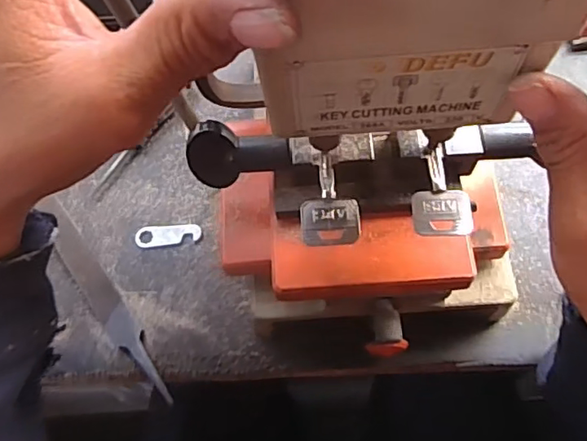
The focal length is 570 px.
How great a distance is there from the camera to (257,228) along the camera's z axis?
1.068ft

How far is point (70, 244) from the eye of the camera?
0.379m

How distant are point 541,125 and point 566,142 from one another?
1.0cm

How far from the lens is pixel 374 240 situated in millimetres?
299

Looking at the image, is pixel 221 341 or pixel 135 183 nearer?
pixel 221 341

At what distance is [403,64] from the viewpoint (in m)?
0.195

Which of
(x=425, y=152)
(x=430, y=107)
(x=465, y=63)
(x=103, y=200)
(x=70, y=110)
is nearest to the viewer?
(x=70, y=110)

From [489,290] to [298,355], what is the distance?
12.2cm

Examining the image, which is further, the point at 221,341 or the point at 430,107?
the point at 221,341

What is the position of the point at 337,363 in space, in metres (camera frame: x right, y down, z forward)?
(0.027, 0.090, 0.356)

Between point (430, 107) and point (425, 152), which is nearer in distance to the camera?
point (430, 107)

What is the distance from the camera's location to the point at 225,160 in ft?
0.970

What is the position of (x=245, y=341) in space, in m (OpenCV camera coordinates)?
(-0.030, 0.076, 0.359)

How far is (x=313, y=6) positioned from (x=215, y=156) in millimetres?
144

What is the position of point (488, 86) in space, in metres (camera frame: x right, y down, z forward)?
(0.073, -0.050, 0.210)

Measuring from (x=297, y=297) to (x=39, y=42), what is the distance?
18.2 centimetres

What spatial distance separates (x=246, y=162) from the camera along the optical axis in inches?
11.72

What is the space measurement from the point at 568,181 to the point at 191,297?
9.66 inches

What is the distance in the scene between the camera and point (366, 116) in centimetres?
22.3

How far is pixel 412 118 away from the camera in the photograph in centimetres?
22.7

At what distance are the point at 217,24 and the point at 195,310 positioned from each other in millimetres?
248

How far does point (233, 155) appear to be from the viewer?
0.964 feet

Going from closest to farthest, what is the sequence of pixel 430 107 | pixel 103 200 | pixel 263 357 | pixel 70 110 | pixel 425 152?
1. pixel 70 110
2. pixel 430 107
3. pixel 425 152
4. pixel 263 357
5. pixel 103 200
